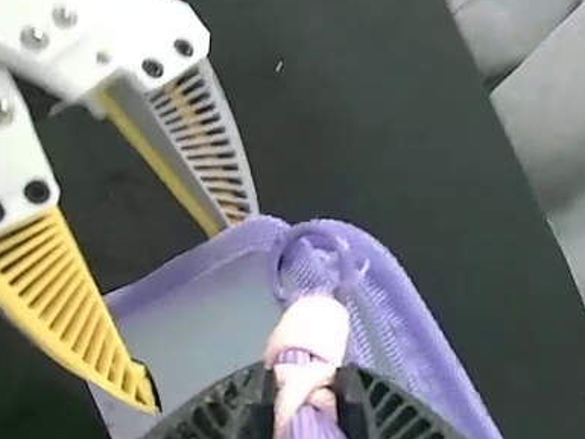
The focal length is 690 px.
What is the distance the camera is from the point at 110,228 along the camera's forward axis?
39.3cm

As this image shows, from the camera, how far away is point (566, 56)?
675mm

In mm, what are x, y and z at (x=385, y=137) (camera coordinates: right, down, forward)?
(72, -64, 536)

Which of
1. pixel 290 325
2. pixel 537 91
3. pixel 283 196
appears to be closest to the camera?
pixel 290 325

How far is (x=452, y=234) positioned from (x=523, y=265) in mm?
68

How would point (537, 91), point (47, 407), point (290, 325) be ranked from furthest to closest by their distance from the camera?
point (537, 91), point (47, 407), point (290, 325)

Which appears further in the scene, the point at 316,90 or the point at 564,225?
the point at 564,225

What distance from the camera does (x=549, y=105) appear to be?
0.690 meters

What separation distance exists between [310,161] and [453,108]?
6.82 inches

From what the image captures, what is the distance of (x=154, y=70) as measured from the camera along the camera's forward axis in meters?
0.192

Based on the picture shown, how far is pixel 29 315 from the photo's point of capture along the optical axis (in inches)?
7.11

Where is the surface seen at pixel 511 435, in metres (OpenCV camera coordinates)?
(0.147, 0.145, 0.445)

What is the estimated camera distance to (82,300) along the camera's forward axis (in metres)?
0.190

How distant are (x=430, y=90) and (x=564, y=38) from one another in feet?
0.603

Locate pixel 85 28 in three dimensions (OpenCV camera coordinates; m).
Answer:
(-0.049, -0.045, 0.173)

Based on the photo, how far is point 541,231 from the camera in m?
0.558

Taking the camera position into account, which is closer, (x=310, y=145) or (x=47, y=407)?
(x=47, y=407)

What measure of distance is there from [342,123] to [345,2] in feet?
0.448

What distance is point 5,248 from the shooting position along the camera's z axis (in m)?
0.174

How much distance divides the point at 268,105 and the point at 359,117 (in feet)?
0.258

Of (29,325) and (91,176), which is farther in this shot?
(91,176)

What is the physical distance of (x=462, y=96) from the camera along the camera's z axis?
0.607 m

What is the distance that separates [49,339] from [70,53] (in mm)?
73
